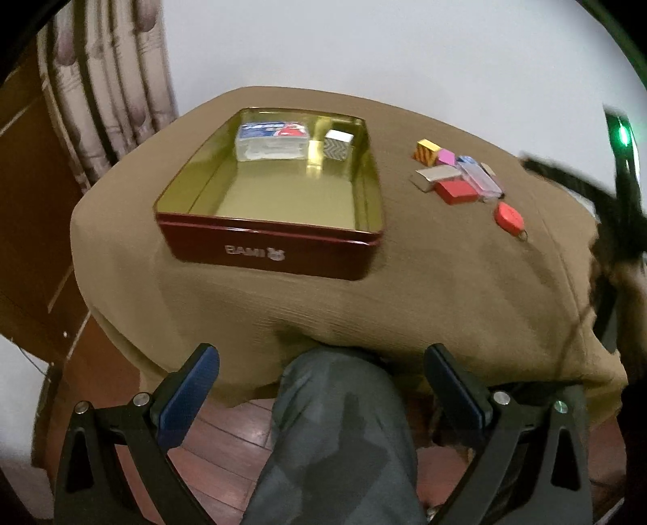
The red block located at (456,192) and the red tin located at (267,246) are 251 millimeters apart.
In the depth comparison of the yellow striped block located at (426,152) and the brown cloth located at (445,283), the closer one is the brown cloth.
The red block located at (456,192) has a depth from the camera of 276 millimeters.
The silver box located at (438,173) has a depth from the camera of 290 millimeters.
